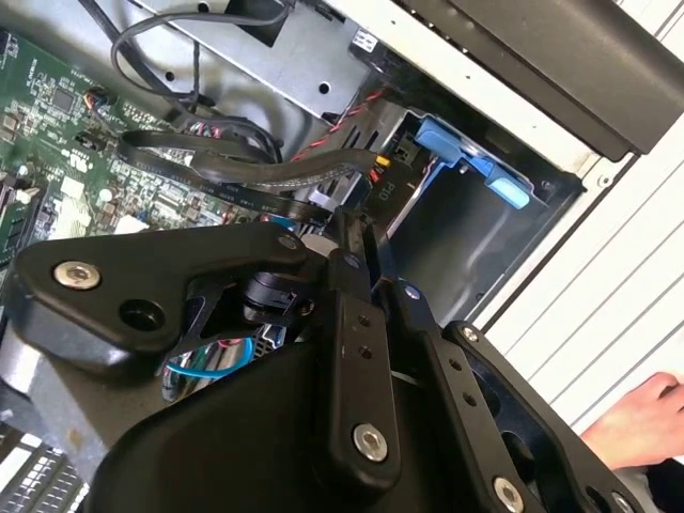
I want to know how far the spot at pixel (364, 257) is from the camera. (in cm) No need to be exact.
It's roughly 13 centimeters from the lens.

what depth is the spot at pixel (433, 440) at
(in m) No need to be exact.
Maybe 0.08 meters.

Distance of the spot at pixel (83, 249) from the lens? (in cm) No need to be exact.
Close to 8 centimeters.

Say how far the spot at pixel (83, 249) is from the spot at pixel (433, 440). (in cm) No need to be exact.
About 7 centimeters apart.

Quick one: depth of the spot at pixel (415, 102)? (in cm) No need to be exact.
I'd estimate 15 centimeters.

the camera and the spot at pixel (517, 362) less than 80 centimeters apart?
yes

